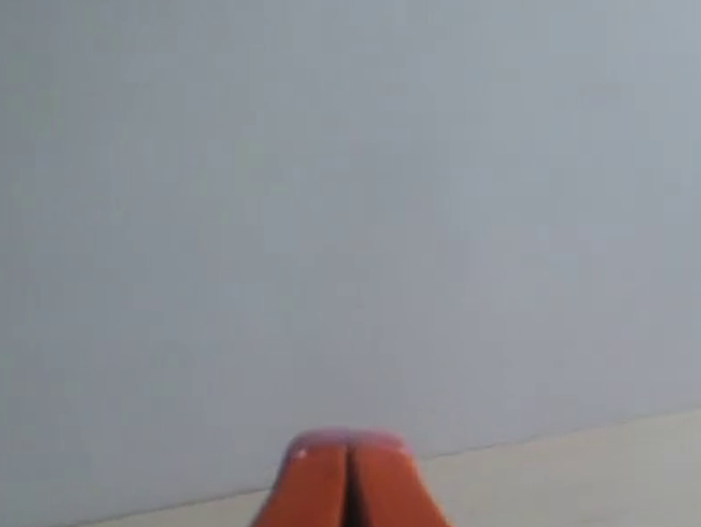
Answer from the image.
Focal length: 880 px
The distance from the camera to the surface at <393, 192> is 75cm.
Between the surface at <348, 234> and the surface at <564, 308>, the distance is 27cm.
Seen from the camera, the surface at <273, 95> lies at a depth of 68cm.
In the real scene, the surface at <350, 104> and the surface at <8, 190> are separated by 27cm, point to point.
